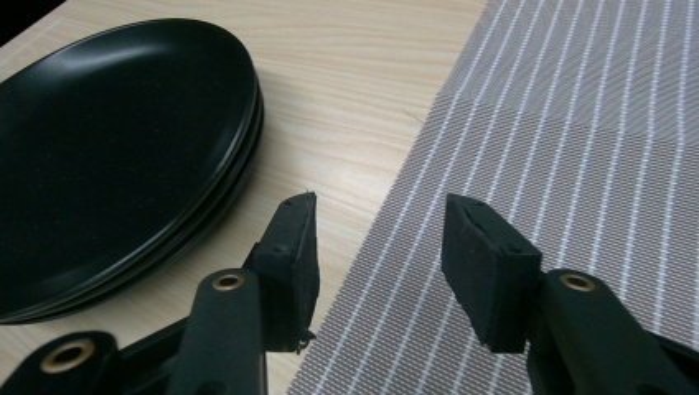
**Is it more than 0.32 m from the camera to pixel column 459, row 142? Reply YES or NO.**
NO

**The black plates at column 114, row 140 nearer to the lens than the placemat at column 576, row 130? Reply YES or NO.**
NO

**does the camera sit more than 0.039 m from pixel column 294, row 325
Reply YES or NO.**
YES

